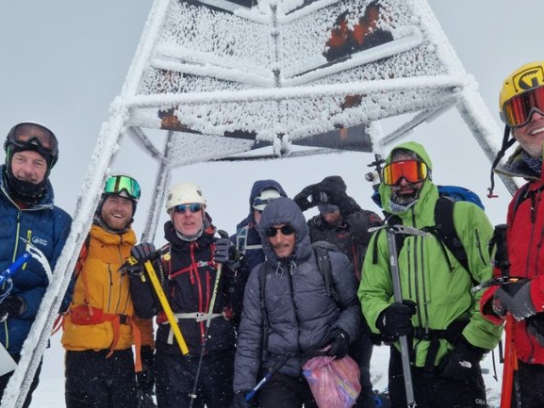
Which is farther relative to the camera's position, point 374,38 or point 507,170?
point 374,38

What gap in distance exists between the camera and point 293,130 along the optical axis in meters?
5.65

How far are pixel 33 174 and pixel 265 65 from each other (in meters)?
3.16

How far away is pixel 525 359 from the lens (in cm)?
252

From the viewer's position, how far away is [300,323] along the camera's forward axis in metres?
3.55

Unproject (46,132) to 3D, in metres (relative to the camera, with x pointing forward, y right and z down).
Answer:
(3.61, -1.86, -0.59)

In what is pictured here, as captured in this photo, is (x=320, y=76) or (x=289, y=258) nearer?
(x=289, y=258)

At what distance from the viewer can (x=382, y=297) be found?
344 centimetres

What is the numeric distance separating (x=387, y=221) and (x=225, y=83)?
7.92ft

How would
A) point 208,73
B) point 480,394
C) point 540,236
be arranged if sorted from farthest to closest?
1. point 208,73
2. point 480,394
3. point 540,236

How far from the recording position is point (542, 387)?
2.40m

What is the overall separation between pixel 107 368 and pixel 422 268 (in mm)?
2909

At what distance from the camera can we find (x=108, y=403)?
400 cm

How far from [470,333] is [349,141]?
12.9ft

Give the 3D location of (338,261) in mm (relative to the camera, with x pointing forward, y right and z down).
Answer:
(3779, 571, 491)

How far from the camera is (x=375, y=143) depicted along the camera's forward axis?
6.15m

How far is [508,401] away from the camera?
2581 mm

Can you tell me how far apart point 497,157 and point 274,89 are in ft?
5.95

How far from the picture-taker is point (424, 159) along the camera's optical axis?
11.5 ft

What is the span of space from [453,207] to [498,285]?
852 mm

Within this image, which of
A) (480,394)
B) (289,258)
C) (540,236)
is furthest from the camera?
(289,258)

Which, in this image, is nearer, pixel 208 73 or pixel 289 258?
pixel 289 258

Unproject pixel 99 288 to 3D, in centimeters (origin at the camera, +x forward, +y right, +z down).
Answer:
(407, -160, 79)
